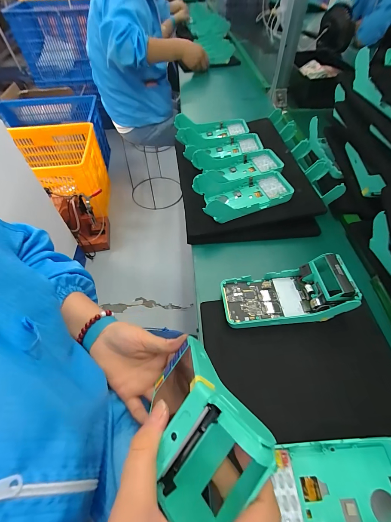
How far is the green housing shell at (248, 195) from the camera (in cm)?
44.9
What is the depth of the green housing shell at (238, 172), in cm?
49.0
